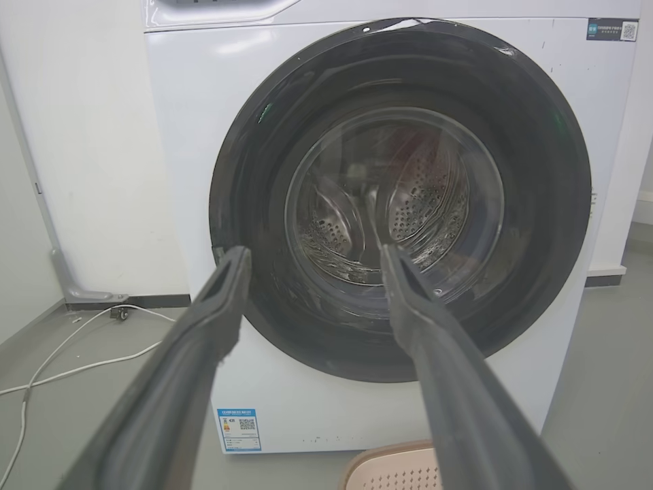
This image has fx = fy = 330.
**From this vantage point, how far off is the surface at (169, 248)?
A. 60 cm
B. 203 cm
C. 110 cm
D. 373 cm**
C.

**As seen in the photo, which lies farther from the camera: the surface at (279, 28) or the surface at (359, 255)?
A. the surface at (359, 255)
B. the surface at (279, 28)**
A.

**How far from the camera would you say the surface at (392, 133) is?
A. 46 cm
B. 72 cm
C. 29 cm**
A.

